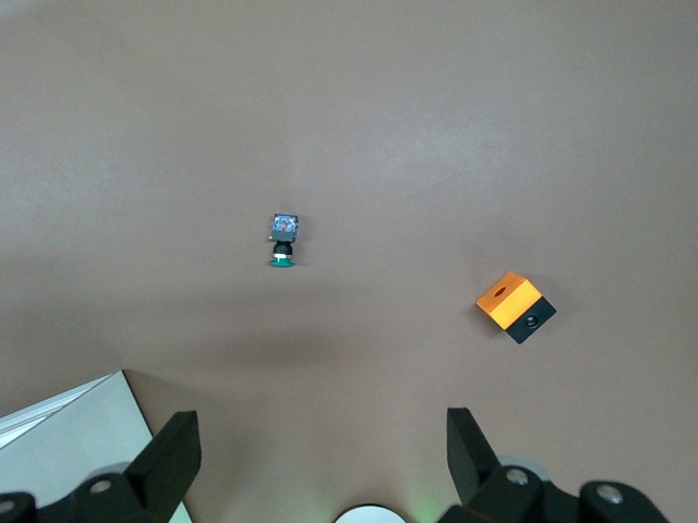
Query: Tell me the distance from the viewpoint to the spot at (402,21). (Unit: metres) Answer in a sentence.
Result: The range from the camera to the spot at (402,21) is 0.608 metres.
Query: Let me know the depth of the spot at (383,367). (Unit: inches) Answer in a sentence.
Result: The spot at (383,367) sits 26.8 inches from the camera.
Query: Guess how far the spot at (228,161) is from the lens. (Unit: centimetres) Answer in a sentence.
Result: The spot at (228,161) has a depth from the camera of 64.4 centimetres.
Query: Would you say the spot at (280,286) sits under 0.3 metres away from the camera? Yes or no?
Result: no
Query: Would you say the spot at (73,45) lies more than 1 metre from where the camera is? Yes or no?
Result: no
